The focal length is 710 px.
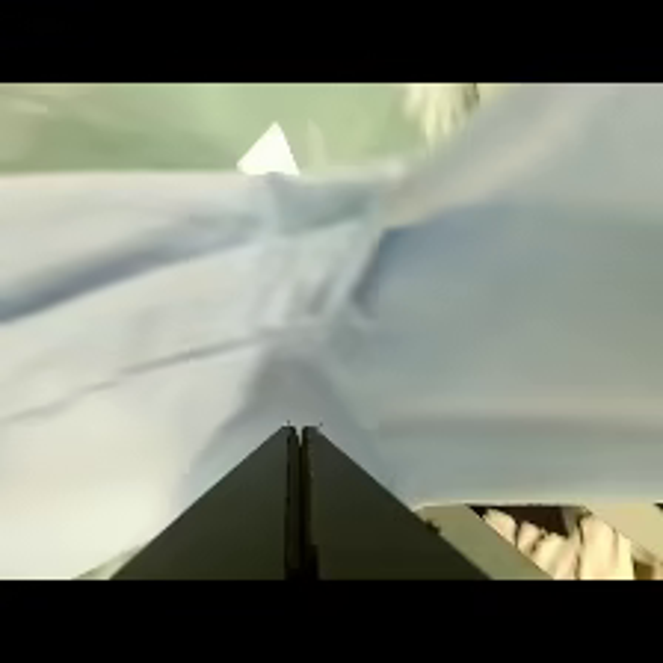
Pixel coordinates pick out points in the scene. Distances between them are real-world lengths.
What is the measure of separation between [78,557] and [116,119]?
0.581 feet

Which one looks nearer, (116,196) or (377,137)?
(116,196)

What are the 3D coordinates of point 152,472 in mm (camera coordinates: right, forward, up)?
(-70, 316, -57)

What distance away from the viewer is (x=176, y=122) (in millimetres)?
282

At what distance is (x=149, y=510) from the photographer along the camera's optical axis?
320mm

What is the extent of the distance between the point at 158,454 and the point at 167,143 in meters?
0.134

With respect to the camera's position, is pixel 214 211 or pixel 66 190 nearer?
pixel 66 190

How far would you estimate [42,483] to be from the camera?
27.5 centimetres

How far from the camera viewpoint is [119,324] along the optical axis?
284mm

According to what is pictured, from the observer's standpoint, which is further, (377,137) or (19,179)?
(377,137)

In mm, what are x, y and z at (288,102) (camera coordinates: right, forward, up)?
(-9, 329, 112)

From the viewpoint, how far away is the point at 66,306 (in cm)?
26.4

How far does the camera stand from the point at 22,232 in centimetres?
24.5

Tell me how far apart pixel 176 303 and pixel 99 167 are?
0.220 feet

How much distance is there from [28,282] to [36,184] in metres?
0.034

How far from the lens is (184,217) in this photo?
29.7 cm

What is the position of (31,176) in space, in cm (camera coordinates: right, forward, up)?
(-9.5, 24.2, 5.7)

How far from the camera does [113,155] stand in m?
0.264

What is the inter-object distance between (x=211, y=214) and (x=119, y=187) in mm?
49

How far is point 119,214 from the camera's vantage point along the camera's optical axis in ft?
0.894

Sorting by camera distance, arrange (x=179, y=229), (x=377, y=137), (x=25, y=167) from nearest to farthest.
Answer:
1. (x=25, y=167)
2. (x=179, y=229)
3. (x=377, y=137)

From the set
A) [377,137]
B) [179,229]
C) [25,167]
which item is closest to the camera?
[25,167]
